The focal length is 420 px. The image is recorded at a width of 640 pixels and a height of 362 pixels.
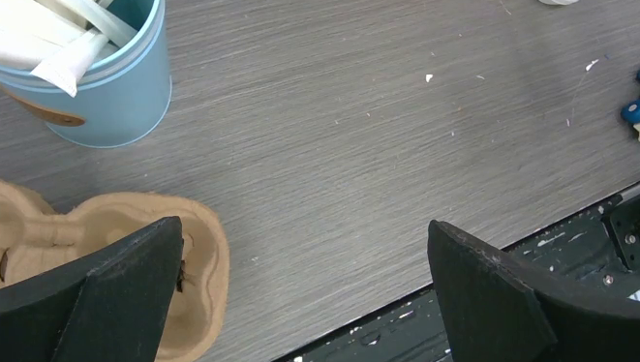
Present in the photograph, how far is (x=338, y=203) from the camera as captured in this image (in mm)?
385

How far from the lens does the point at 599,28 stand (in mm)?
524

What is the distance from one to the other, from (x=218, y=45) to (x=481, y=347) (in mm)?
337

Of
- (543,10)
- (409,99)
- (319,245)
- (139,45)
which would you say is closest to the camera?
(139,45)

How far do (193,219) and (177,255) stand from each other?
4.90 inches

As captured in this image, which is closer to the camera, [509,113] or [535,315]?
[535,315]

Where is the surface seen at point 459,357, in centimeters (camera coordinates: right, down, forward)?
(4.0, 5.0, 12.0)

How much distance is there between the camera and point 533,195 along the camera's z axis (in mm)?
456

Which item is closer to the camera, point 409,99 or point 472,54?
point 409,99

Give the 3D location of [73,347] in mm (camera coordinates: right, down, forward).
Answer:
(-48, 33, 80)

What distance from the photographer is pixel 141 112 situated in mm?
288

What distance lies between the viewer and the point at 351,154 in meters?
0.396

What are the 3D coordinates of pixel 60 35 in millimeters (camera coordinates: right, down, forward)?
(-139, -78, 217)

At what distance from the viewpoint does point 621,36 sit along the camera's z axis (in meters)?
0.534

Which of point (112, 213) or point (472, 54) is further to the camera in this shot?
point (472, 54)

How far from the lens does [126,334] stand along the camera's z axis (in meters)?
0.103

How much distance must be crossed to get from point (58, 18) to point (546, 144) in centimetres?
47.1

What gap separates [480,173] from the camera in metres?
0.439

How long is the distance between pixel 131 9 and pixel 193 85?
9.3cm

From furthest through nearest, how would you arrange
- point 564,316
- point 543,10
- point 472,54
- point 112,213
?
1. point 543,10
2. point 472,54
3. point 112,213
4. point 564,316

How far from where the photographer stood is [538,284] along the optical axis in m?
0.086

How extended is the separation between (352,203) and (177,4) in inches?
9.34

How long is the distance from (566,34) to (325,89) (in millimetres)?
324
